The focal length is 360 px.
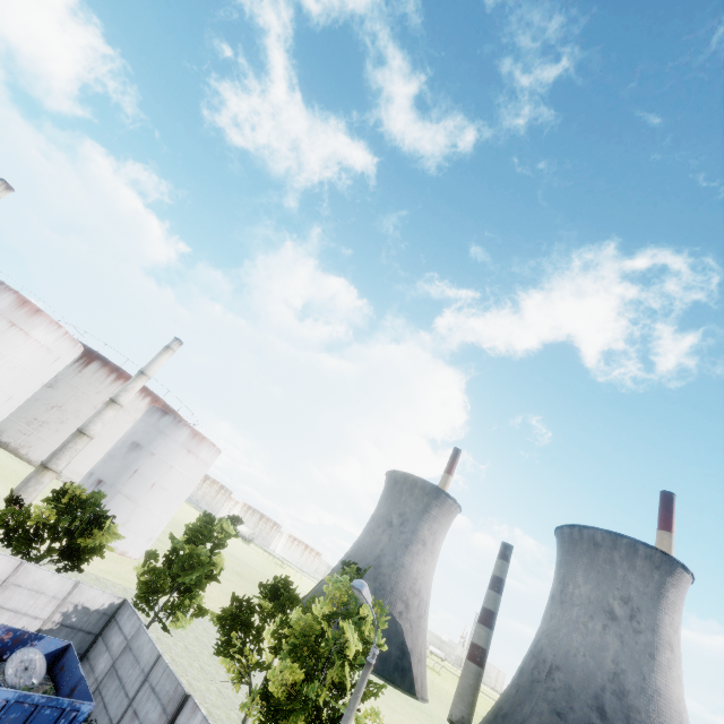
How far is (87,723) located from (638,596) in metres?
85.2

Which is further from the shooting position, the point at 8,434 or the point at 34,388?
the point at 8,434

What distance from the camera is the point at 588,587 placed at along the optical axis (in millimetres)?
70250

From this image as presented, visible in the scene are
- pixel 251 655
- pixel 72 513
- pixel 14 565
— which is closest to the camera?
pixel 14 565

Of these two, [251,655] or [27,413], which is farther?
[27,413]

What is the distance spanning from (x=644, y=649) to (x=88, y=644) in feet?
273

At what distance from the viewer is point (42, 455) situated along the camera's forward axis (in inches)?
2709

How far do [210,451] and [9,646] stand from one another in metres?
40.9

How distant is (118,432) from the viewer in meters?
77.1

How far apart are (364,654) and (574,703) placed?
70.9 m

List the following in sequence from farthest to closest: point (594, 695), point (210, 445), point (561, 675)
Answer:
point (561, 675) → point (594, 695) → point (210, 445)

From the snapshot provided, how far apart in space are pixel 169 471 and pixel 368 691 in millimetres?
45536

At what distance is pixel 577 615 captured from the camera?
224 feet

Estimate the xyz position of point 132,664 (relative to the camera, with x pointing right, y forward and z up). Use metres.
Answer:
(-10.94, 17.28, -14.45)

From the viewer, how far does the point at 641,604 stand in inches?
2594

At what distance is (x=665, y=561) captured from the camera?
68.8 m

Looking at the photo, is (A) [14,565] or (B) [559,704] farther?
(B) [559,704]

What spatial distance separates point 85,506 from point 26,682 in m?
10.2

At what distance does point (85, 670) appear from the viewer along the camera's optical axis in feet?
61.1

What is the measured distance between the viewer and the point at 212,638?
37188 mm

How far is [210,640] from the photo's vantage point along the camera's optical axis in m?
36.3

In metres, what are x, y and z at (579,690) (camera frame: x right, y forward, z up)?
(35.92, 59.72, -54.21)

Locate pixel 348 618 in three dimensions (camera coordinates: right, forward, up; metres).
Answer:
(-0.56, 15.64, -11.07)
